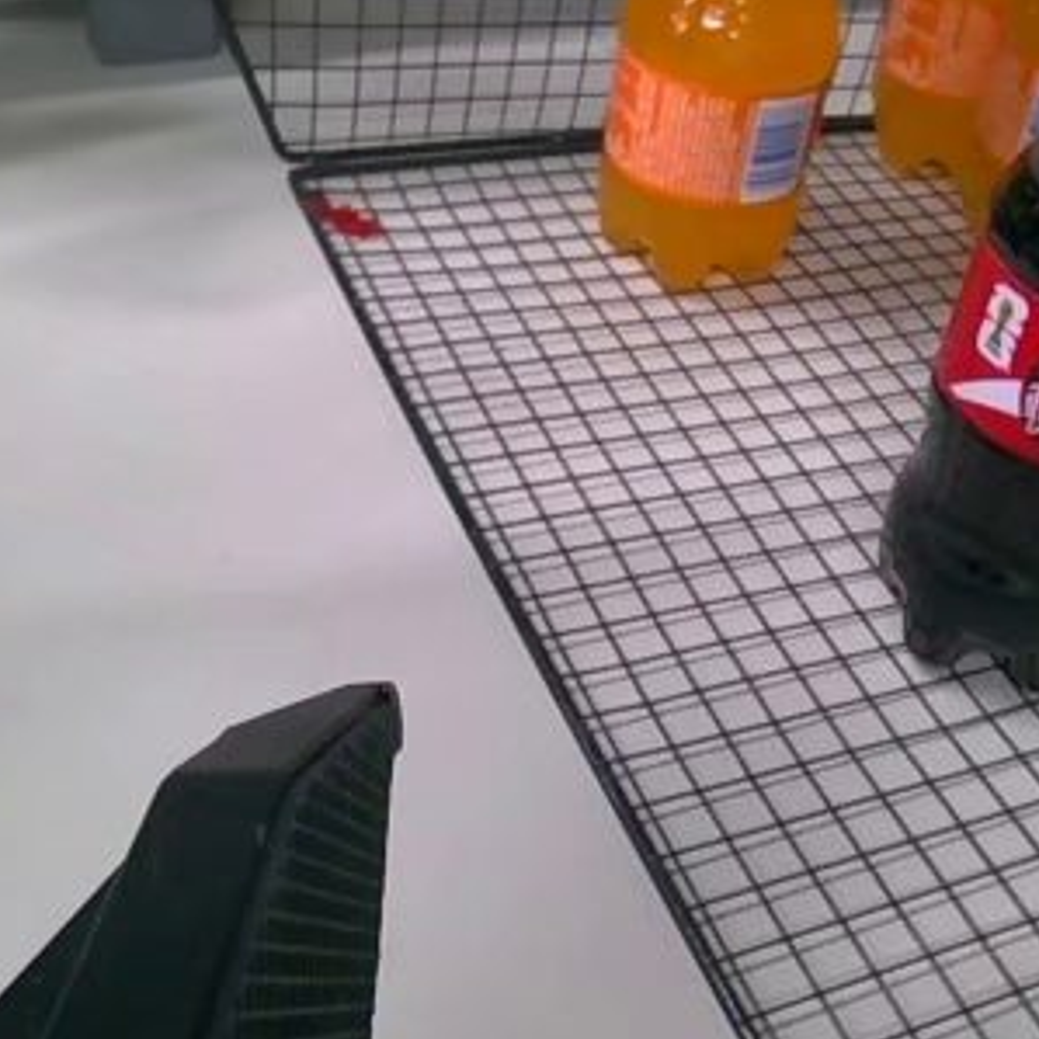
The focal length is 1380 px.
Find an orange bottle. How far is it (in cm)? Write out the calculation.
Pixel: (724, 64)
Edge pixels: (625, 28), (833, 66)
Size in the image = sqrt((833 - 625)^2 + (66 - 28)^2) = 211 px
Real size: about 5.9 cm
Depth = focal length * real size / size in the image = 1380 * 5.9 / 211 = 38.6 cm
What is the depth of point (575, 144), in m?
0.475
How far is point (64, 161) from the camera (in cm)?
42.6
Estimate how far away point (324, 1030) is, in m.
0.079
